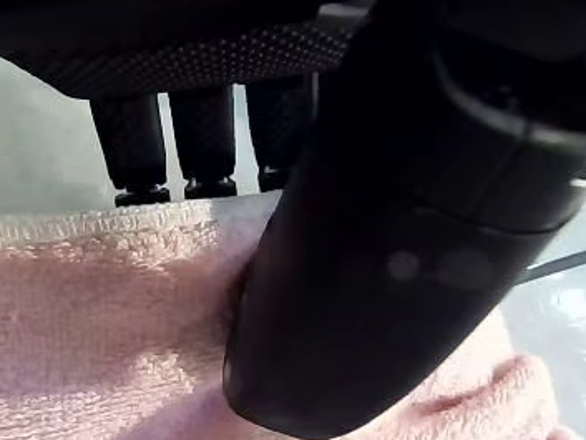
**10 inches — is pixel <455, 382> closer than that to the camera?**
yep

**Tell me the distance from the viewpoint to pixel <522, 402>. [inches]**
roughly 5.1 inches

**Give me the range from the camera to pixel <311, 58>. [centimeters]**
roughly 7.7 centimeters

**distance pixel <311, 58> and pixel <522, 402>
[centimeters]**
roughly 10.2 centimeters

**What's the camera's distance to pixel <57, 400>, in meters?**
roughly 0.095 meters

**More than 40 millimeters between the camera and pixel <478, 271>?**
yep

